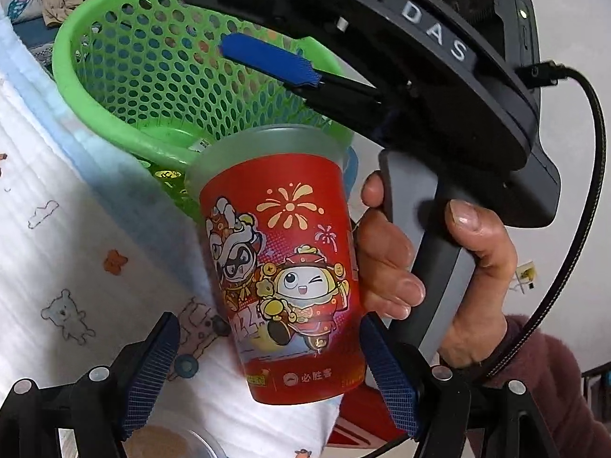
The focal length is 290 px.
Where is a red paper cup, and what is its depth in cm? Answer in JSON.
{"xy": [269, 189], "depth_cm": 11.6}
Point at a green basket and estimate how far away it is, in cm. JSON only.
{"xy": [141, 70], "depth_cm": 29.1}
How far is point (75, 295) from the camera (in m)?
0.115
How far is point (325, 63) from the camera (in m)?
0.264
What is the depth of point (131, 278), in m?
0.133
